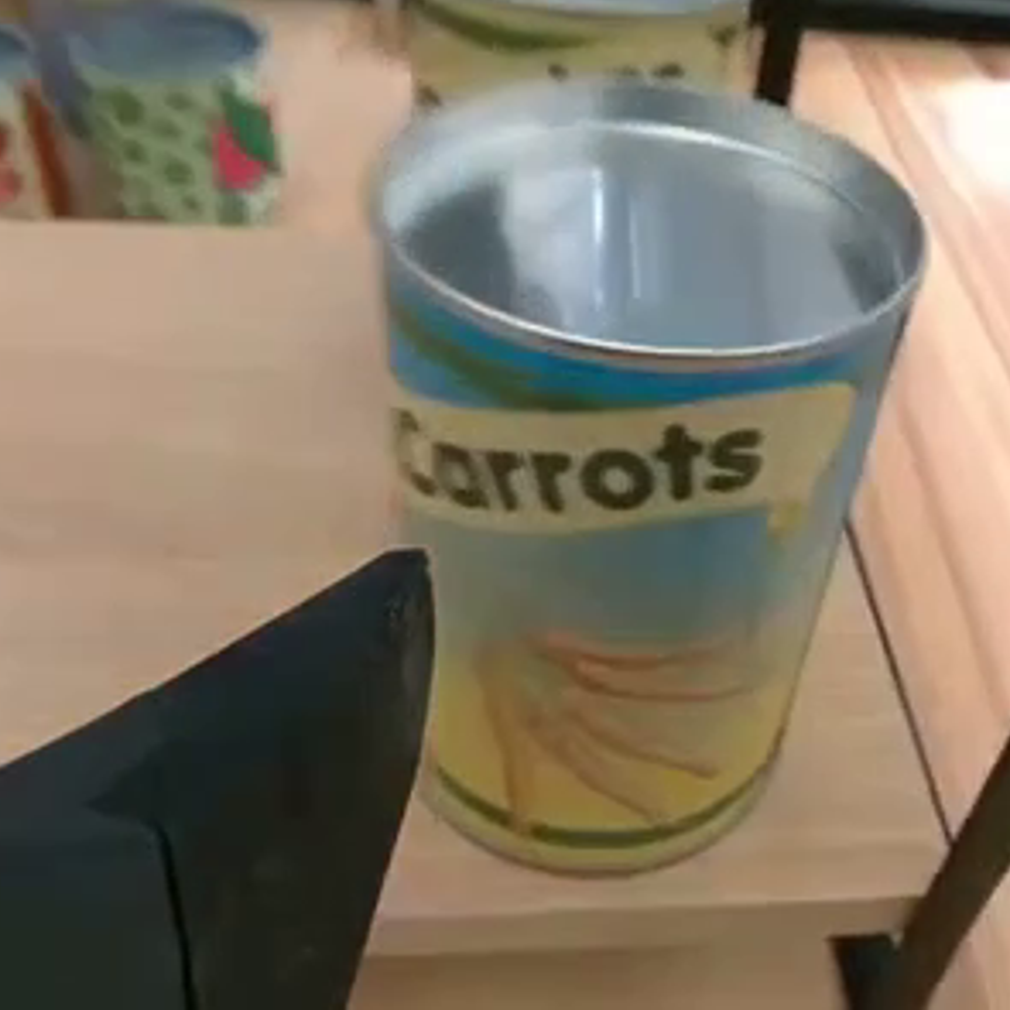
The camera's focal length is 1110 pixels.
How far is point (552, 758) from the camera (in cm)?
15.9
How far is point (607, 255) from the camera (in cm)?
14.1
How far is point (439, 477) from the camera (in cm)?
14.2
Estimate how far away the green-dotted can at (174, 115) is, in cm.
35.6
